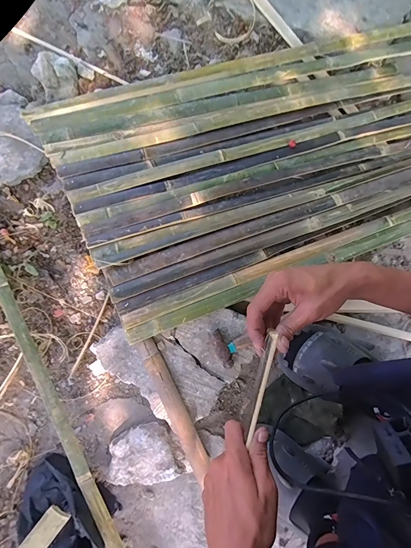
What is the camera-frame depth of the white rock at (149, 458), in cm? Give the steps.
Edges: (107, 472), (191, 471)
Real size across the view ≈ 16.2 cm
Size in the image = √((191 − 107)² + (472 − 471)²) = 84 px
Focal length ≈ 300 px
Depth = focal length × real size ÷ size in the image = 300 × 16.2 ÷ 84 = 57.9 cm
